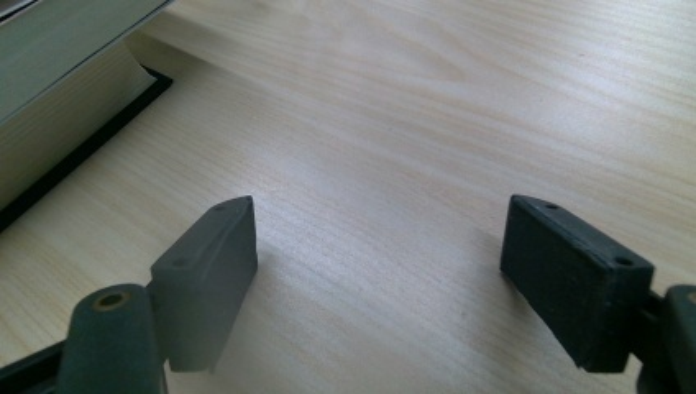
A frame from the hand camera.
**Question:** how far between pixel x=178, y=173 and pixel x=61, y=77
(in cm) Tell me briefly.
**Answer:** Around 4.1 cm.

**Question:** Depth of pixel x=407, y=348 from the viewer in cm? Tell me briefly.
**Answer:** 9.4 cm or so.

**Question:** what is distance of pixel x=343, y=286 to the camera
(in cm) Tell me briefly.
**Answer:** Looks like 10.3 cm.

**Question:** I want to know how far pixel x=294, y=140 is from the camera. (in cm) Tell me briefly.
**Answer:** 12.9 cm, roughly.

